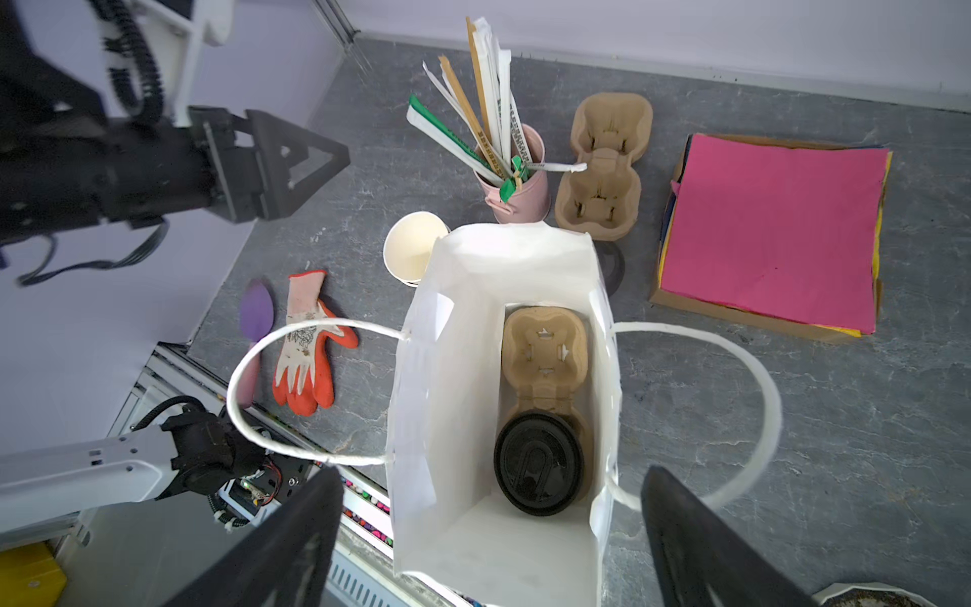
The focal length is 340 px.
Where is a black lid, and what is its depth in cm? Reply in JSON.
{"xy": [537, 458], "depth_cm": 33.0}
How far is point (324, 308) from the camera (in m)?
0.550
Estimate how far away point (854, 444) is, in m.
0.370
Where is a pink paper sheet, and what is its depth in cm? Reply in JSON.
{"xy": [774, 222], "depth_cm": 40.1}
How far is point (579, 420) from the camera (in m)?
0.401
